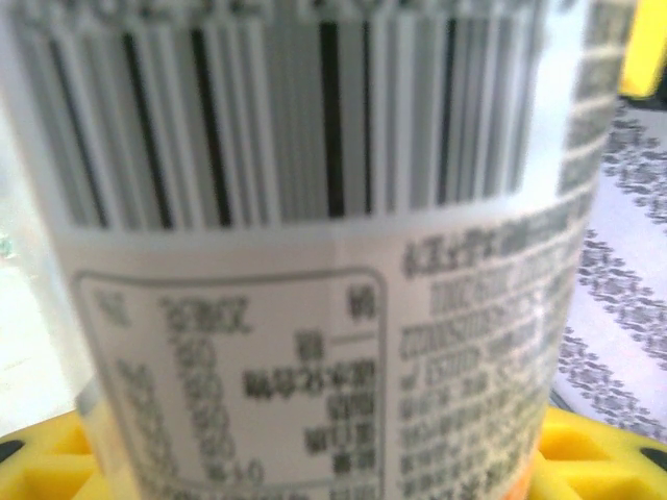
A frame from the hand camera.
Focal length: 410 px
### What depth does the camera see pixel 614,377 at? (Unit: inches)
26.8 in

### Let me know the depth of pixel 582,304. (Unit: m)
0.668 m

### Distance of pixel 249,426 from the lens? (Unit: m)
0.044 m

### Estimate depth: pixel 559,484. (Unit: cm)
5.7 cm

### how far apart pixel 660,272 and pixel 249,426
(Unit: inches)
29.2 in

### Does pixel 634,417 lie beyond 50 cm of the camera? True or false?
true

